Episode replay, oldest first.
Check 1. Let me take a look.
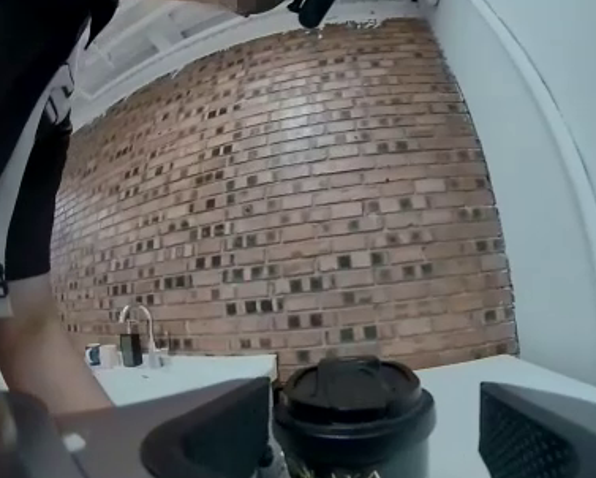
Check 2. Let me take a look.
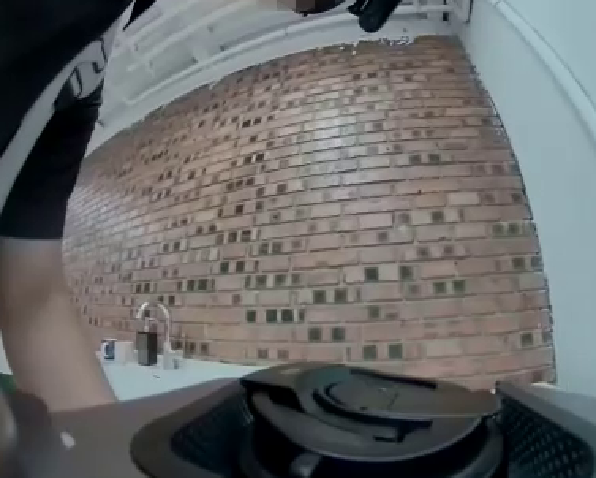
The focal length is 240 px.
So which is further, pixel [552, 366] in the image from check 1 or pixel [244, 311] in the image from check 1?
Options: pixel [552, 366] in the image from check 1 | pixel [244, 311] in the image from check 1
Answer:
pixel [244, 311] in the image from check 1
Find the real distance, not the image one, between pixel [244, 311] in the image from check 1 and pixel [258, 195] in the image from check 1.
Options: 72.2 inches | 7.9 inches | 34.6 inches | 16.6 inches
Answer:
16.6 inches
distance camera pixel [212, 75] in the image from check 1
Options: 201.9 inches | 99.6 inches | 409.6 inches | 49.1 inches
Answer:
49.1 inches
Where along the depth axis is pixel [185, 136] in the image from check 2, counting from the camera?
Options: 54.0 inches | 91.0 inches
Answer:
54.0 inches
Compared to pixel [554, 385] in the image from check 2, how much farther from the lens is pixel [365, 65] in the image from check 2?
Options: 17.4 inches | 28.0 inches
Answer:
28.0 inches
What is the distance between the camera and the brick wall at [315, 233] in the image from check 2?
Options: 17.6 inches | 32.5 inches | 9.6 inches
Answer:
32.5 inches
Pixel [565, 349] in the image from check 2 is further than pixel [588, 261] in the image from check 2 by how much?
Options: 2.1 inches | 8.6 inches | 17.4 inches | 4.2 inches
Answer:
2.1 inches
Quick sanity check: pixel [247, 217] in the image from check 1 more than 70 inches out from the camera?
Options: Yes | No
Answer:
No
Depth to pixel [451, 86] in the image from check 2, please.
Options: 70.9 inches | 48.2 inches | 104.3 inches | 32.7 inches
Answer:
32.7 inches
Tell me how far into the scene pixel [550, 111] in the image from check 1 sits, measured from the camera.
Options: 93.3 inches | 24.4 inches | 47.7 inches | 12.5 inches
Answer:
12.5 inches
